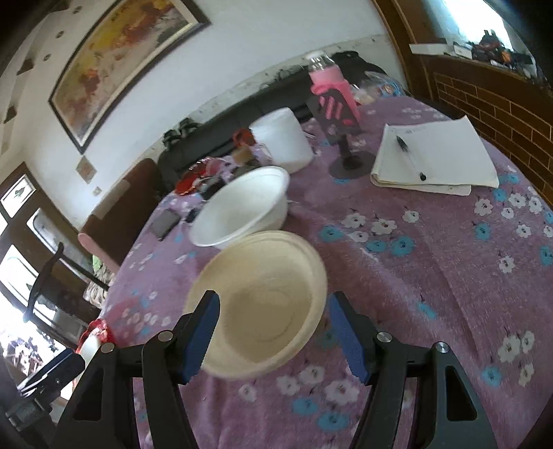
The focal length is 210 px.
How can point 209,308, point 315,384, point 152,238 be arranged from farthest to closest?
point 152,238, point 315,384, point 209,308

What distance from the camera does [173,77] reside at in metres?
1.18

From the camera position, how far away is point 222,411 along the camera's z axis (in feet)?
0.50

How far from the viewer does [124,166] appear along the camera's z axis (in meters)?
1.72

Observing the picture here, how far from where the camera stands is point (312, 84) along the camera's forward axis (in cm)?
110.2

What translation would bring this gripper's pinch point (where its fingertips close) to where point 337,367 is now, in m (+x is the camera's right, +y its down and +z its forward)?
(0.051, 0.068, 0.014)

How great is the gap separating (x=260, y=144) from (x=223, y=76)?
1410mm

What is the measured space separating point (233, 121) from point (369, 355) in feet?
5.02

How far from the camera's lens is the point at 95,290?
1.66 m

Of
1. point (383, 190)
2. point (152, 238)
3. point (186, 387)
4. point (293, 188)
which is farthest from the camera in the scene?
point (152, 238)

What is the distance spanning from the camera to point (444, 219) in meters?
0.17

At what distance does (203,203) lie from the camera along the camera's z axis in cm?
48.9

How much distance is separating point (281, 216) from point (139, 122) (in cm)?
196.8

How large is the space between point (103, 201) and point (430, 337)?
5.767 ft

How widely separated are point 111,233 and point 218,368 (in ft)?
4.90

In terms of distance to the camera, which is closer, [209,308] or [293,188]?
[209,308]

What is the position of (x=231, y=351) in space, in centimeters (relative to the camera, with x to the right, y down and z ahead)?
(-4.0, 11.0, 18.1)

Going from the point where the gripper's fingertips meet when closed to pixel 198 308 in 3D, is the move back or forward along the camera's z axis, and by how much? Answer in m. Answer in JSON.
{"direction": "back", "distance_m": 0.034}

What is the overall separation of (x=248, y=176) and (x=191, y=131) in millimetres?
1465

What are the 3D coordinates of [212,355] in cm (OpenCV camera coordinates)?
(-5.4, 10.5, 16.3)

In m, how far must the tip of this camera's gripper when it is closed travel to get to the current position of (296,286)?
0.08

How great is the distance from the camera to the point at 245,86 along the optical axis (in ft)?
4.22

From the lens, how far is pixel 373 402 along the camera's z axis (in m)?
0.04

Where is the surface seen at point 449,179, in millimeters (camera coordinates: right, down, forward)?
(214, -72, 183)

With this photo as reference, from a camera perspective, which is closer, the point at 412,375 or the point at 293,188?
the point at 412,375

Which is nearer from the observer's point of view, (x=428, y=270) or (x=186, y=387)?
(x=428, y=270)

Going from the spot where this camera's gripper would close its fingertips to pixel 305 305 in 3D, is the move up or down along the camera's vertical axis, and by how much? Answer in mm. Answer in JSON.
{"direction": "down", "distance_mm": 26}
